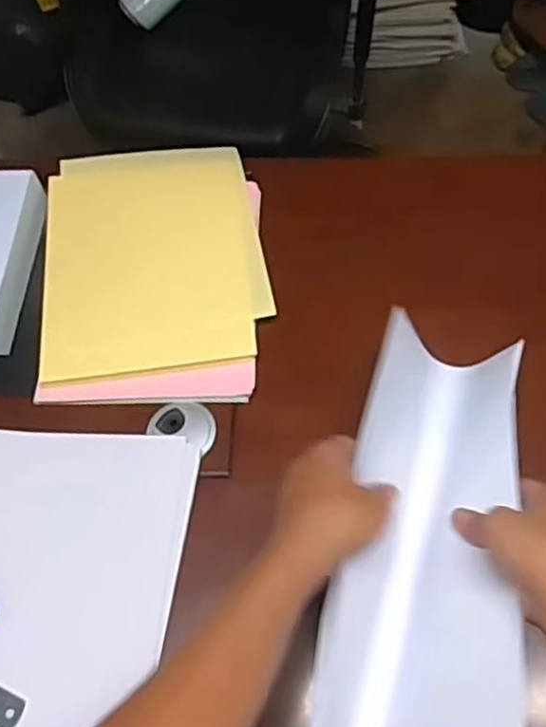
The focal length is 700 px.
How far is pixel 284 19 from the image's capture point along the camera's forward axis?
144.7 centimetres

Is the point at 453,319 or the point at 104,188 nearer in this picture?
the point at 453,319

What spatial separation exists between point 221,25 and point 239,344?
1.017 metres

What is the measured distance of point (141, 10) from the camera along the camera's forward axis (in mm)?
1432

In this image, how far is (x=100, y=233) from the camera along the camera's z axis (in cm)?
78.6

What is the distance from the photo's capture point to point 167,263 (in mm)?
770

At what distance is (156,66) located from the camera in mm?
1459

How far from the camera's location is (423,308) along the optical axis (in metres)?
0.677

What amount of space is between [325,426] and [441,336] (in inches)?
5.60

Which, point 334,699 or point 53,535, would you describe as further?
point 53,535

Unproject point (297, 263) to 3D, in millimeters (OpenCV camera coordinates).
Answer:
(26, -105, 728)

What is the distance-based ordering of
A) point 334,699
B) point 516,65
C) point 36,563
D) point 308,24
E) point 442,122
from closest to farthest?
point 334,699 → point 36,563 → point 308,24 → point 442,122 → point 516,65

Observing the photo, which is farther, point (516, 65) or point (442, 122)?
point (516, 65)

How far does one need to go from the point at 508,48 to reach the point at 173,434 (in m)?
1.787

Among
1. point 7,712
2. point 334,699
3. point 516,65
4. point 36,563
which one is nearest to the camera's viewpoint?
point 334,699

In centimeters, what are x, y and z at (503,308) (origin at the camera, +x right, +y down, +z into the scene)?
(21.6, -5.1, 64.5)

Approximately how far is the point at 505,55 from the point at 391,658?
1918 millimetres

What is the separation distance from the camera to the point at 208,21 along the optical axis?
145.4 centimetres

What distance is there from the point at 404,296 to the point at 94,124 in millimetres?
1006

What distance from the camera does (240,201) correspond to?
802 mm

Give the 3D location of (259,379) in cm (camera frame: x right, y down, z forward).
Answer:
(-1.3, 1.5, 70.4)

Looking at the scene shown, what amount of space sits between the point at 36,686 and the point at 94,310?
0.354 metres

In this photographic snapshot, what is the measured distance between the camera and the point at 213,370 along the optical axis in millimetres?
715
